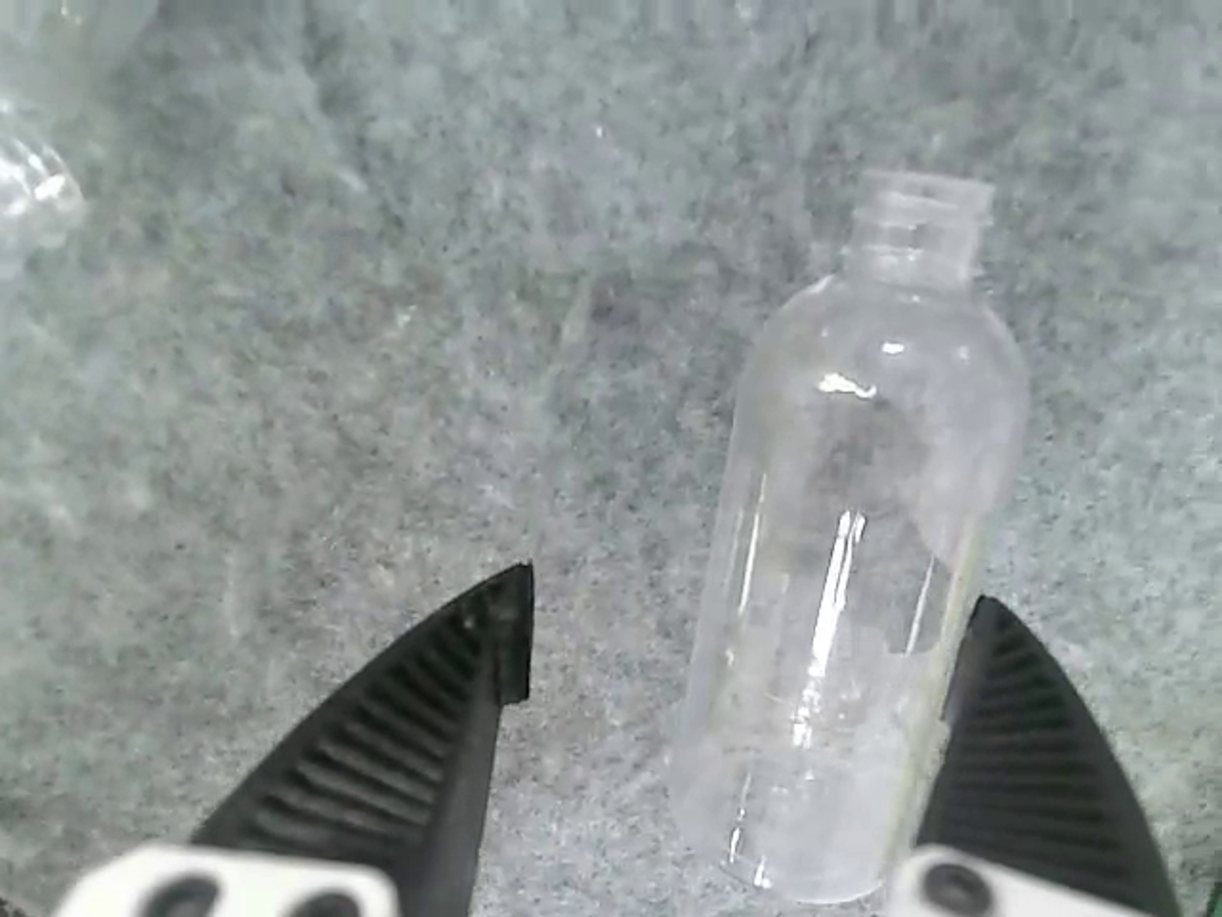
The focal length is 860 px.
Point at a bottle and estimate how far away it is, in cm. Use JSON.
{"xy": [881, 411], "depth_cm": 14.9}
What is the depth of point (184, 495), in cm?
14.5
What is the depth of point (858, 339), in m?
0.15
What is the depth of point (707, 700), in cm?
16.9
